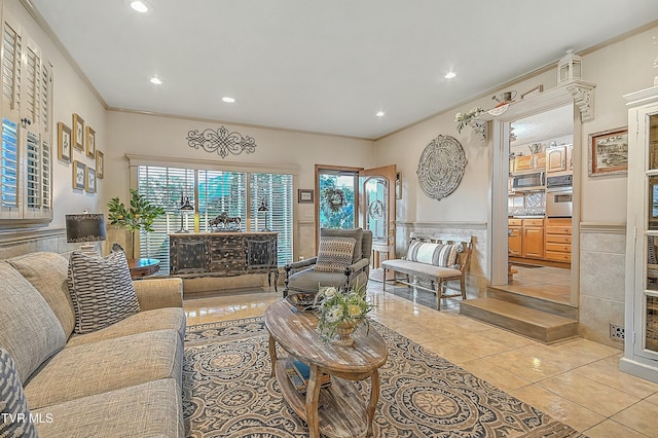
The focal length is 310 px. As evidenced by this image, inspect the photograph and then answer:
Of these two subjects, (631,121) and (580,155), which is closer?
(631,121)

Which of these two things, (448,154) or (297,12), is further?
(448,154)

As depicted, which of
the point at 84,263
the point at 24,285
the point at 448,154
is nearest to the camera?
the point at 24,285

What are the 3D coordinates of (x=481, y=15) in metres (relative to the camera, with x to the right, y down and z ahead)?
(1.17, -1.55, 2.39)

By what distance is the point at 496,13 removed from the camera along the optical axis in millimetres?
2371

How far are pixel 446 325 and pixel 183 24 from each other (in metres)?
3.72

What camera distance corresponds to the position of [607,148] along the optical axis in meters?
2.80

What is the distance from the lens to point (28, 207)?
204 cm

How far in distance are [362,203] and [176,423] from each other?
5146mm

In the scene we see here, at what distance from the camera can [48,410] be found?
1139mm

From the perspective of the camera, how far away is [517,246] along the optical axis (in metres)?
6.71

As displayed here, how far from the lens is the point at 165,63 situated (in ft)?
10.2

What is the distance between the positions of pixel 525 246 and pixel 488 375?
525 centimetres

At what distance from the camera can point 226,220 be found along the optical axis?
4816mm

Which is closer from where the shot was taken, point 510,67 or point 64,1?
point 64,1

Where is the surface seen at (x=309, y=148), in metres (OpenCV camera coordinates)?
(-0.34, -1.27, 5.65)

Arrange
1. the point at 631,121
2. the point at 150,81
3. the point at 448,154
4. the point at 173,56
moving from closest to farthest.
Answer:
1. the point at 631,121
2. the point at 173,56
3. the point at 150,81
4. the point at 448,154

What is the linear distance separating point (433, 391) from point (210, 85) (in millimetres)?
3730

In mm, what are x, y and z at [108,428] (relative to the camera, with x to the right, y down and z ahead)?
(-728, 691, 1033)

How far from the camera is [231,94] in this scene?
12.7ft

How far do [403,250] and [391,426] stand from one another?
3876 mm

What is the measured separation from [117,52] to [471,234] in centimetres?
443

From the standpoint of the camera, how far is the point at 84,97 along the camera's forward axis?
3.43 meters
